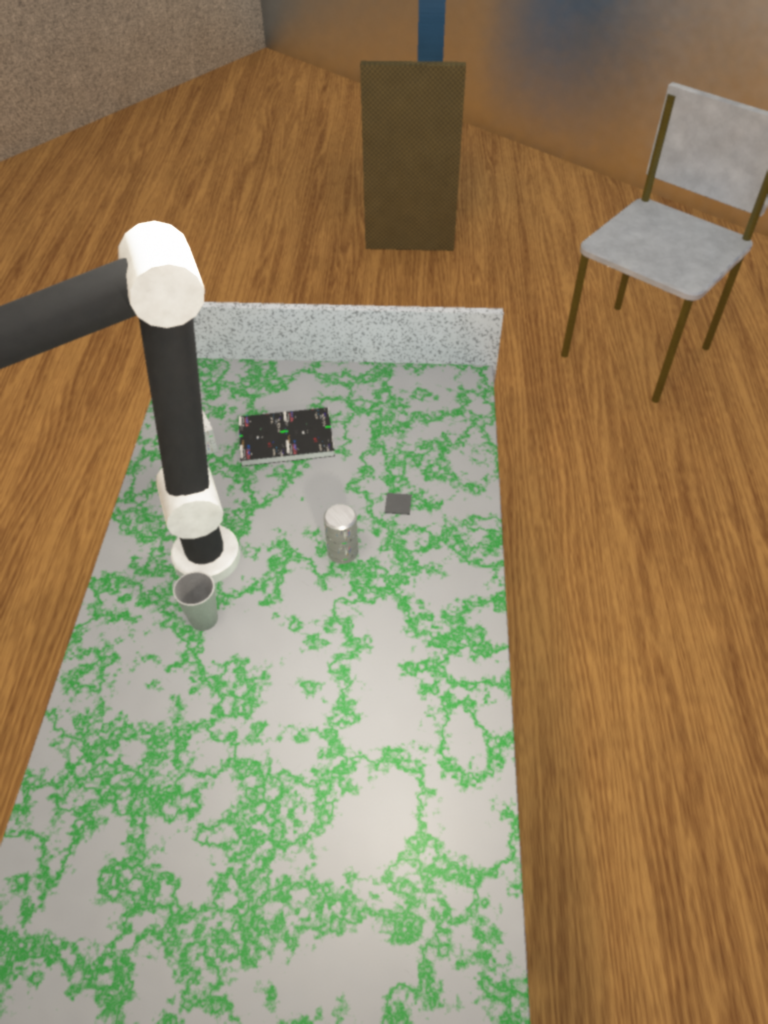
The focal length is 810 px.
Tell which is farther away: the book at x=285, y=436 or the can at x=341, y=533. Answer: book
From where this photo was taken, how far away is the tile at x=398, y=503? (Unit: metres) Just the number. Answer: 1.79
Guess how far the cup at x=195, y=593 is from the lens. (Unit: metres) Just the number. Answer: 1.59
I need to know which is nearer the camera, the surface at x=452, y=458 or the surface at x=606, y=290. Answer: surface at x=452, y=458
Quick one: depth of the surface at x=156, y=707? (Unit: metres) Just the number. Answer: 1.49
